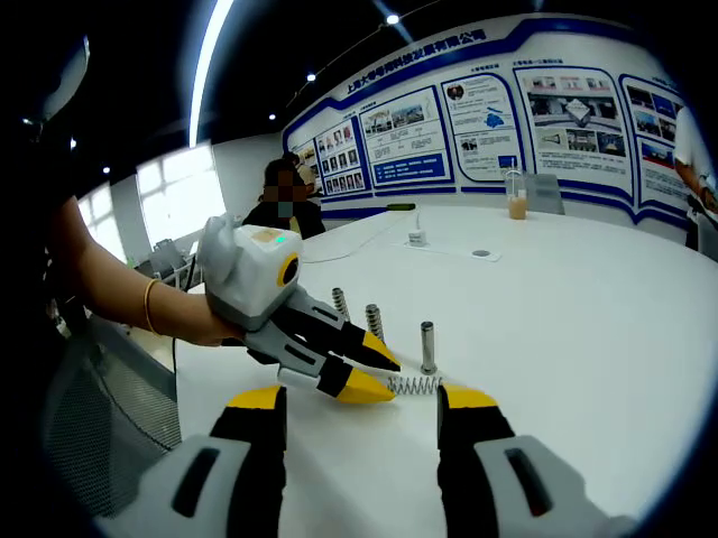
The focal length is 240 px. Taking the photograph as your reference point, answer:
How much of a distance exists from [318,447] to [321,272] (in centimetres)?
42.2

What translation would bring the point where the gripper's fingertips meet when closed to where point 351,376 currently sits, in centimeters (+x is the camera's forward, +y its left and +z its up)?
(4.8, 1.3, -1.6)

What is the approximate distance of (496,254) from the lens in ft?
1.463

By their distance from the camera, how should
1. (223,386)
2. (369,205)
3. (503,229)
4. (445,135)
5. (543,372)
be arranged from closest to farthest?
(543,372) < (223,386) < (503,229) < (445,135) < (369,205)

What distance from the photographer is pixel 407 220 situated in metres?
0.919

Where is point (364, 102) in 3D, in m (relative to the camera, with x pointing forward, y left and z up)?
(2.428, -0.011, 2.247)

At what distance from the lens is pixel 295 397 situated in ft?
0.704

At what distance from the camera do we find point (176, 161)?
302.7 centimetres

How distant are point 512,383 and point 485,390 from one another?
0.029m

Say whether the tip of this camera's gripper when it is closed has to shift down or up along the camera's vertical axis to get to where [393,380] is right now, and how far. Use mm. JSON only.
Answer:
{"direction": "down", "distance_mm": 36}

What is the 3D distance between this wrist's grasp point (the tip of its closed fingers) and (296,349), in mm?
71

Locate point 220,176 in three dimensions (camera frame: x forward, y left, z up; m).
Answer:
(3.719, 2.809, 1.983)

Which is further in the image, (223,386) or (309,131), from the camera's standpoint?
(309,131)

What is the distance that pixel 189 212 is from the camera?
11.325ft

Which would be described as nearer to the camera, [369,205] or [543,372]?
[543,372]

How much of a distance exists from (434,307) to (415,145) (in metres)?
2.496

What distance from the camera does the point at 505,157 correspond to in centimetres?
161.4

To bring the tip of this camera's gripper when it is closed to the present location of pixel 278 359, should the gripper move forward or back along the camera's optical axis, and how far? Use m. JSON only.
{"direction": "forward", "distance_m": 0.032}

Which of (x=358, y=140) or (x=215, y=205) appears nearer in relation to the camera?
(x=358, y=140)

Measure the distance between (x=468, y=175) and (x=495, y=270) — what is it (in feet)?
6.695

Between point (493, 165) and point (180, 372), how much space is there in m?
2.400

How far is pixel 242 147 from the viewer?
386.1cm

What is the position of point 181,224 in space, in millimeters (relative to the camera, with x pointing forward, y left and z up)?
(3394, 3429, 989)

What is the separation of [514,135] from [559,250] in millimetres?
1770

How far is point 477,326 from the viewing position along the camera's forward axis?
264mm

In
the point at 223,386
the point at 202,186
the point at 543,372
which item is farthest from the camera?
the point at 202,186

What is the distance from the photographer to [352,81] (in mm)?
2354
